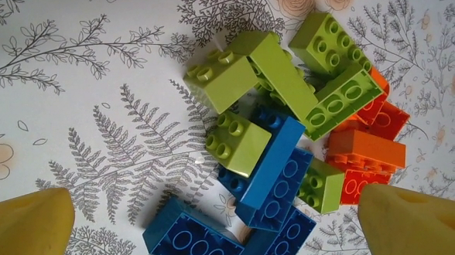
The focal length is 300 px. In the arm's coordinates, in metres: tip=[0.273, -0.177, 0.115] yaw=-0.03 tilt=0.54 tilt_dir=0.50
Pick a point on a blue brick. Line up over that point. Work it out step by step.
Blue brick: at (270, 251)
Spot straight below the gripper: (137, 119)
Gap right in the picture ≈ 0.091 m
Gap up in the picture ≈ -0.115 m
Picture right, in the arm's axes = (cos(yaw), sin(yaw)) = (cos(-0.03), sin(-0.03)) = (1.000, -0.030)
Picture up, in the arm's axes = (-sin(yaw), cos(yaw)) = (0.030, 1.000)
Move = gap right × picture right + gap up × picture up = 0.091 × (1.000, -0.030) + (-0.115) × (0.030, 1.000) = (0.088, -0.118) m
Target = tip + move = (0.273, -0.177) + (0.088, -0.118) = (0.361, -0.295) m
Distance to move = √(0.088² + (-0.118)²) = 0.147 m
Lined up before moving (within 0.02 m)? 0.147 ≥ 0.02, so no
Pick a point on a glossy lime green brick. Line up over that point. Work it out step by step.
Glossy lime green brick: at (237, 143)
Spot straight below the gripper: (137, 119)
Gap right in the picture ≈ 0.052 m
Gap up in the picture ≈ -0.015 m
Picture right, in the arm's axes = (cos(yaw), sin(yaw)) = (cos(-0.03), sin(-0.03)) = (1.000, -0.030)
Picture up, in the arm's axes = (-sin(yaw), cos(yaw)) = (0.030, 1.000)
Move = gap right × picture right + gap up × picture up = 0.052 × (1.000, -0.030) + (-0.015) × (0.030, 1.000) = (0.052, -0.017) m
Target = tip + move = (0.273, -0.177) + (0.052, -0.017) = (0.325, -0.194) m
Distance to move = √(0.052² + (-0.017)²) = 0.055 m
Lined up before moving (within 0.02 m)? 0.055 ≥ 0.02, so no
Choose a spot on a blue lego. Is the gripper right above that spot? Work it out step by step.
Blue lego: at (270, 218)
Spot straight below the gripper: (137, 119)
Gap right in the picture ≈ 0.090 m
Gap up in the picture ≈ -0.086 m
Picture right, in the arm's axes = (cos(yaw), sin(yaw)) = (cos(-0.03), sin(-0.03)) = (1.000, -0.030)
Picture up, in the arm's axes = (-sin(yaw), cos(yaw)) = (0.030, 1.000)
Move = gap right × picture right + gap up × picture up = 0.090 × (1.000, -0.030) + (-0.086) × (0.030, 1.000) = (0.087, -0.089) m
Target = tip + move = (0.273, -0.177) + (0.087, -0.089) = (0.360, -0.266) m
Distance to move = √(0.087² + (-0.089)²) = 0.124 m
Lined up (within 0.02 m)? 0.124 ≥ 0.02, so no
